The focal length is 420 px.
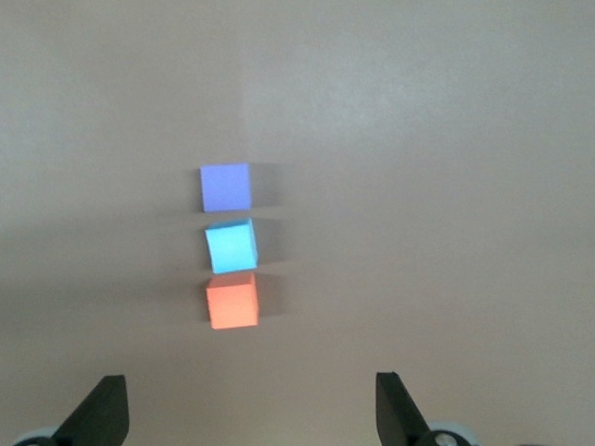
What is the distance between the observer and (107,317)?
63.6 centimetres

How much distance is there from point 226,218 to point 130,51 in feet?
0.868

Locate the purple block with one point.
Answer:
(225,188)

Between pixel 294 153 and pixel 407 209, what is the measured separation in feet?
0.612

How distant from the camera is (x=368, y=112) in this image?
1.966 ft

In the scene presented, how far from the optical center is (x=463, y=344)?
67.2cm

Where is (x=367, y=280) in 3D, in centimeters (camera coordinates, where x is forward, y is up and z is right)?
(64.6, -8.8, 10.5)

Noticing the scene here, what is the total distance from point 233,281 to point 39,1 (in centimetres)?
46.1

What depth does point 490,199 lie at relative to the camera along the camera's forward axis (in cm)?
63.1

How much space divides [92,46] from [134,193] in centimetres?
20.8

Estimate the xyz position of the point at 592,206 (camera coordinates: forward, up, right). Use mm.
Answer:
(640, 24, 436)

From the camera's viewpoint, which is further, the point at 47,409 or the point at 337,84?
the point at 47,409

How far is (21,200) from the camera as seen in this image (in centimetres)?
59.7

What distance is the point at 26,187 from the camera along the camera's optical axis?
594 mm

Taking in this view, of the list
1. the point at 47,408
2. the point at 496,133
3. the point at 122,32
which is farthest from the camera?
the point at 47,408

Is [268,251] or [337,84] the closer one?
[337,84]

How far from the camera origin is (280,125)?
597 mm

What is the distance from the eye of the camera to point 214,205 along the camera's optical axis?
0.554 meters
